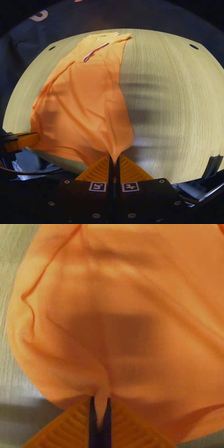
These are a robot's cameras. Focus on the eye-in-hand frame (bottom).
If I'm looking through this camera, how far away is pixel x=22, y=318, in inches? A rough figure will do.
6 inches

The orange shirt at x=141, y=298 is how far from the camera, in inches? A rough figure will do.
7 inches

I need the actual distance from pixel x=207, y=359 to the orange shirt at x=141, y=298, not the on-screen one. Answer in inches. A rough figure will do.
4 inches

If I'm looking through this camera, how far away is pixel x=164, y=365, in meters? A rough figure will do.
0.18 meters

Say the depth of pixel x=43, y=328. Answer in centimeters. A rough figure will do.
16 centimeters

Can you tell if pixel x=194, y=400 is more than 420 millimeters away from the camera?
no

